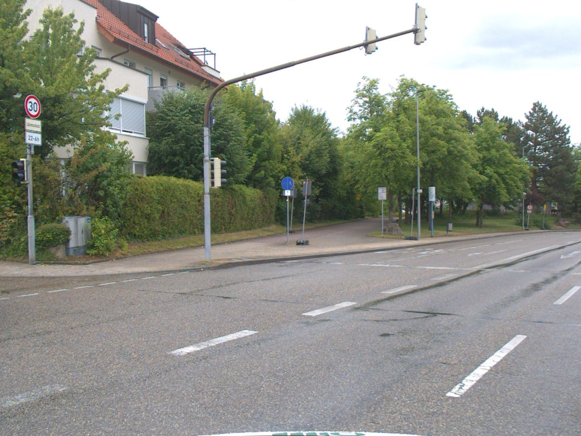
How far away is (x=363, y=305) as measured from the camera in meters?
9.94

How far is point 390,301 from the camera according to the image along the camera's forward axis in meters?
10.4

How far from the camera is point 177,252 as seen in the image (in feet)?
68.5

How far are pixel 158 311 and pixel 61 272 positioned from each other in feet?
22.2

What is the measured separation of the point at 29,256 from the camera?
1614 centimetres

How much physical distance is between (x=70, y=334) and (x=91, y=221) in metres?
10.2

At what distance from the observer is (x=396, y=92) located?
37.6m

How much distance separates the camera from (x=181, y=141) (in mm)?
28372

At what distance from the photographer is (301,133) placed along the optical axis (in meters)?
44.8

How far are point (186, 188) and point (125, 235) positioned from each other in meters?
4.91

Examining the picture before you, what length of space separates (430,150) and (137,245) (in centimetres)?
2670

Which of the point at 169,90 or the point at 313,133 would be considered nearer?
the point at 169,90

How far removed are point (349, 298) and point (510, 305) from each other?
2755mm

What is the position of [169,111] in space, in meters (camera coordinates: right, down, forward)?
(-6.01, -5.05, 29.14)

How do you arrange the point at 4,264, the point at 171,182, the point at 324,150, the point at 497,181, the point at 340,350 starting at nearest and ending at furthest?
the point at 340,350
the point at 4,264
the point at 171,182
the point at 324,150
the point at 497,181

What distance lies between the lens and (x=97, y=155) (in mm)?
19019

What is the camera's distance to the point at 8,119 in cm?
2039

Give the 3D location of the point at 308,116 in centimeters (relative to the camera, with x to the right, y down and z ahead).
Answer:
(149, -820, 4952)

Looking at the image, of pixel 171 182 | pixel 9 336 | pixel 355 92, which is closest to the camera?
pixel 9 336

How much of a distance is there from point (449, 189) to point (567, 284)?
35.6 meters

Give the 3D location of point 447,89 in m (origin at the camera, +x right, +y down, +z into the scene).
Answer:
(17.39, -13.49, 64.69)

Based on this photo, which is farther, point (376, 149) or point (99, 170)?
point (376, 149)

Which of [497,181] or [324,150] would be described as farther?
[497,181]
